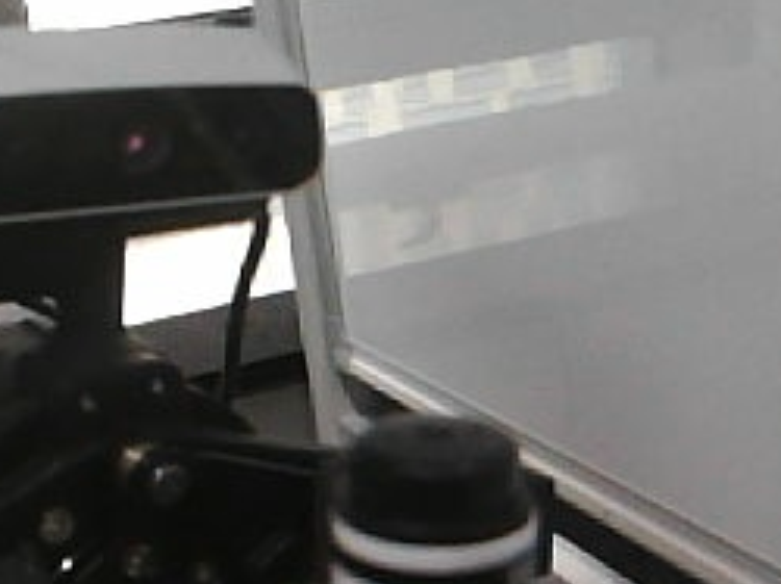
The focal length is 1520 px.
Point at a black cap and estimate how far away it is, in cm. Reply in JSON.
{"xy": [423, 479], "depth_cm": 10.7}
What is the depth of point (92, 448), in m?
0.226
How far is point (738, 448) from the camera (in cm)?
47.9
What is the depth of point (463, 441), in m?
0.111
